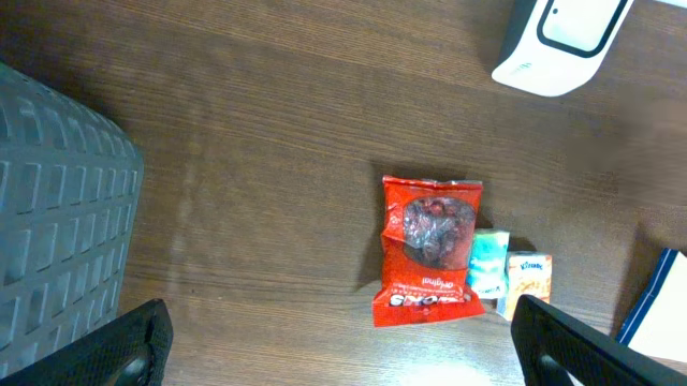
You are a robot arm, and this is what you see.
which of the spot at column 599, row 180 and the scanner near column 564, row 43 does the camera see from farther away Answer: the spot at column 599, row 180
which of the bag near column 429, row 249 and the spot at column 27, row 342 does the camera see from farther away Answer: the bag near column 429, row 249
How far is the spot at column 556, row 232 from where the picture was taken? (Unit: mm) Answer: approx. 417 mm
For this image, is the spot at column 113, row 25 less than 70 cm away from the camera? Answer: yes
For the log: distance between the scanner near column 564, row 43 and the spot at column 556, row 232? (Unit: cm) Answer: approx. 21.3 cm
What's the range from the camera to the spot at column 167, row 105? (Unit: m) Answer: approx. 0.369 m
